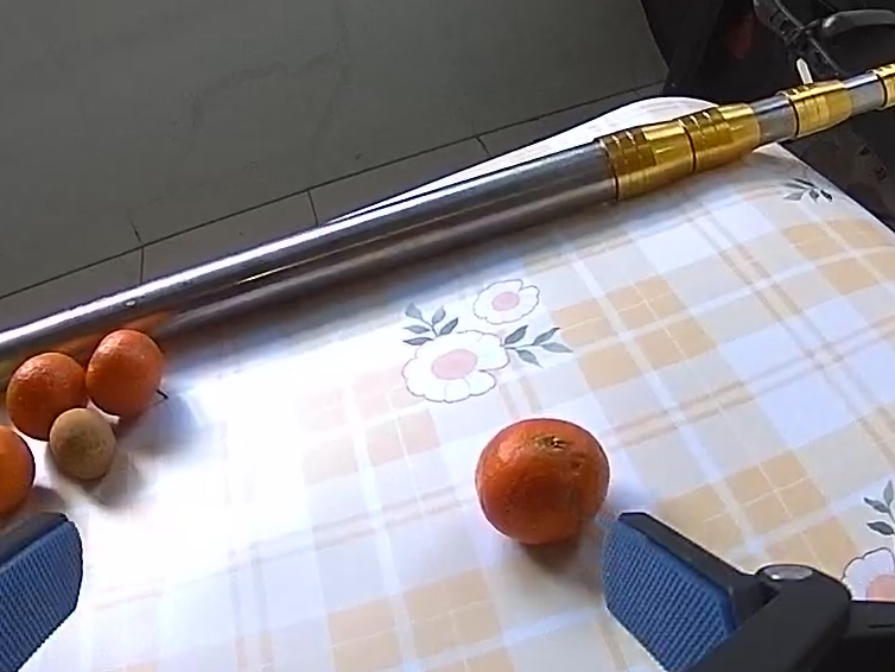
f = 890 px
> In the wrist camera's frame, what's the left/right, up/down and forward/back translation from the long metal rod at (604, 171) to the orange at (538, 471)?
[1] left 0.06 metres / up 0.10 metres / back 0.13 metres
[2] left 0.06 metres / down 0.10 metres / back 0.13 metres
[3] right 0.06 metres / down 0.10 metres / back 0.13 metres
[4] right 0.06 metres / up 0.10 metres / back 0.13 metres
[2] left 0.06 metres / down 0.10 metres / back 0.13 metres
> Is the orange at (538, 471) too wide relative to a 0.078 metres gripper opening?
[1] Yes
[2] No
[2] No
